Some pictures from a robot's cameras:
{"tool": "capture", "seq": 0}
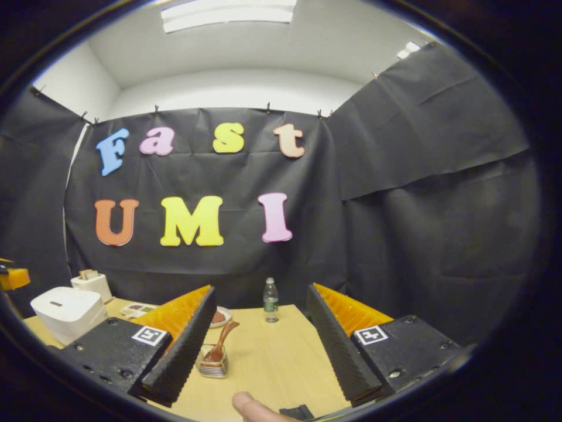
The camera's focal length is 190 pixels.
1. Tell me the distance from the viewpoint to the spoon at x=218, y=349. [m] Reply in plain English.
It's about 0.325m away.
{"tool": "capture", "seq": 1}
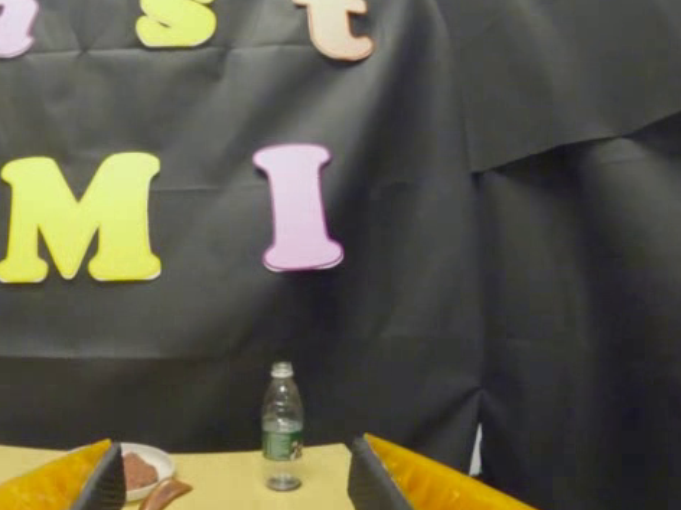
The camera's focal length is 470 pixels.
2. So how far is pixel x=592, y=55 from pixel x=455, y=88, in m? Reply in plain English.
Roughly 0.435m in a straight line.
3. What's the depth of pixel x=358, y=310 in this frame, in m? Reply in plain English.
Around 0.978m.
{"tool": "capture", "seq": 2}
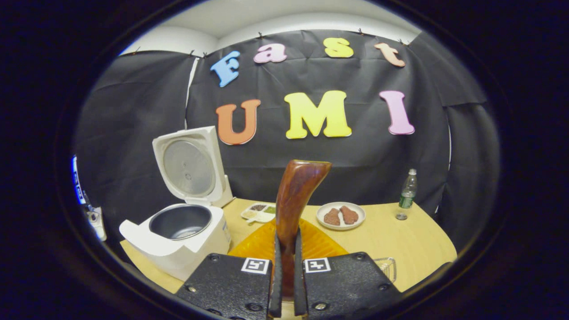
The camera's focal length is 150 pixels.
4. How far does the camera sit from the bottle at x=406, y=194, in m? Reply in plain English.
Somewhere near 0.369m.
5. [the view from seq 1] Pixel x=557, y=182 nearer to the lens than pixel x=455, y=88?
Yes
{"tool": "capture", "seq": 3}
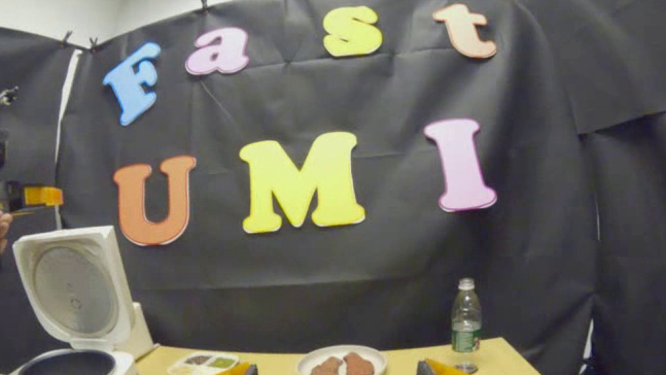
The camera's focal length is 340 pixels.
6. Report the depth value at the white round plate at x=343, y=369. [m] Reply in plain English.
Its depth is about 0.622m.
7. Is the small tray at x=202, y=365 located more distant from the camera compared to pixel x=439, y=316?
No
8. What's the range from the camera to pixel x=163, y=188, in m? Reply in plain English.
I'd estimate 0.923m.
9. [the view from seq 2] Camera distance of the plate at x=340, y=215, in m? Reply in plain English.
0.519m.
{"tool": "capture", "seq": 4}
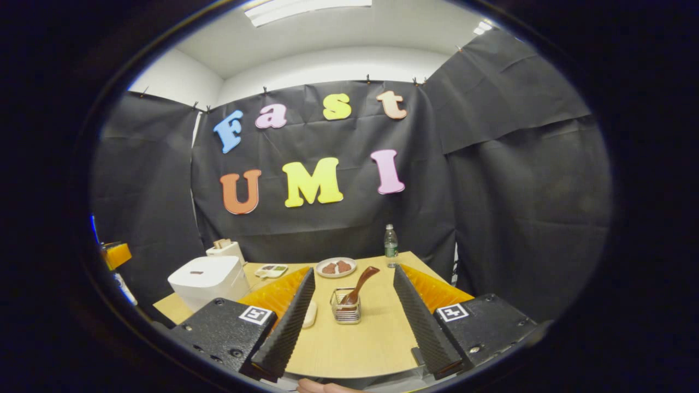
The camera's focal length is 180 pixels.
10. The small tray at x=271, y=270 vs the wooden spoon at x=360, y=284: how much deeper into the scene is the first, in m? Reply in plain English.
Depth difference is 0.366m.
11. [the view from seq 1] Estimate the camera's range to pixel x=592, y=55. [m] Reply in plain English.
The camera is 0.731m from pixel x=592, y=55.
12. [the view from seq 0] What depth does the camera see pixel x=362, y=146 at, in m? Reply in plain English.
Looks like 0.985m.
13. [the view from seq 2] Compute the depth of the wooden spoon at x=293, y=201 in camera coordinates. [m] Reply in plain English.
Roughly 0.093m from the viewpoint.
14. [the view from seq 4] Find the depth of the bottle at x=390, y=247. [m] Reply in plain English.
0.731m from the camera.
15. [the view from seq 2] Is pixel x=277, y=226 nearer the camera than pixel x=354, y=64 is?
Yes
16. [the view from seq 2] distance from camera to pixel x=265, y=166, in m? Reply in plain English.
Maybe 0.795m.
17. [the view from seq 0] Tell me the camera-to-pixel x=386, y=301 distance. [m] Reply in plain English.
0.719m.
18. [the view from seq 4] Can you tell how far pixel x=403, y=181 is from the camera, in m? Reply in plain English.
It's about 1.045m away.
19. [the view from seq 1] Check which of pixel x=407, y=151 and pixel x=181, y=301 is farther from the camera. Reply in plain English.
Farther: pixel x=407, y=151
